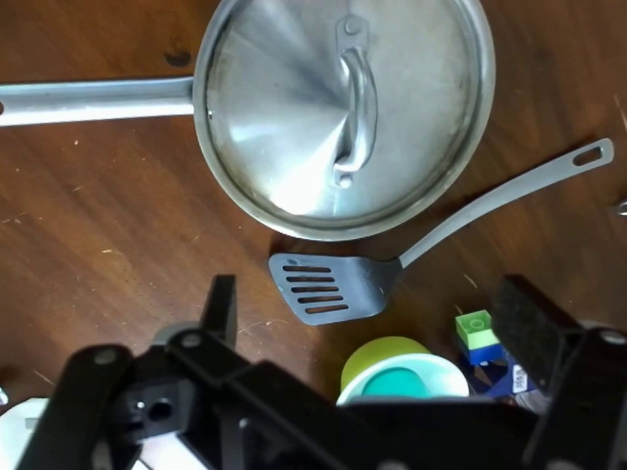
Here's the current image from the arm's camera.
<question>Is the spot at pixel x=91, y=279 nearer to the point the photo was taken from than the lid at x=280, y=138?
a: Yes
b: No</question>
<answer>b</answer>
<question>please estimate depth for the spot at pixel x=149, y=280
a: 43 centimetres
b: 82 centimetres</question>
<answer>a</answer>
<question>Please report the distance between the lens and the slotted spatula at x=332, y=288.
a: 28 centimetres
b: 43 centimetres</question>
<answer>b</answer>
